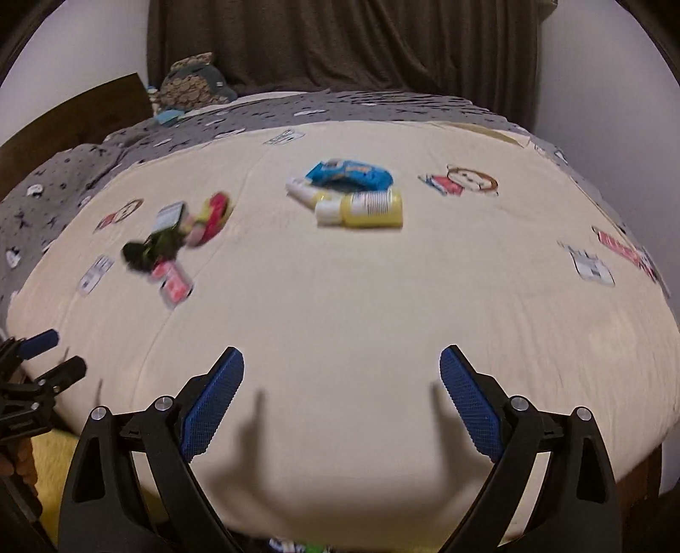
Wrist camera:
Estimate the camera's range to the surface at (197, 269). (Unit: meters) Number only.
0.218
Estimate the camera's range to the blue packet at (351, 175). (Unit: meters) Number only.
0.278
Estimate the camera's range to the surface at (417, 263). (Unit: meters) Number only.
0.204
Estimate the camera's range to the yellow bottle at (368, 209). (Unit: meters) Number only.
0.228
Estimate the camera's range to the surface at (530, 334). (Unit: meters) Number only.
0.147
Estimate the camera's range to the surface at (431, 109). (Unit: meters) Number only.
0.607
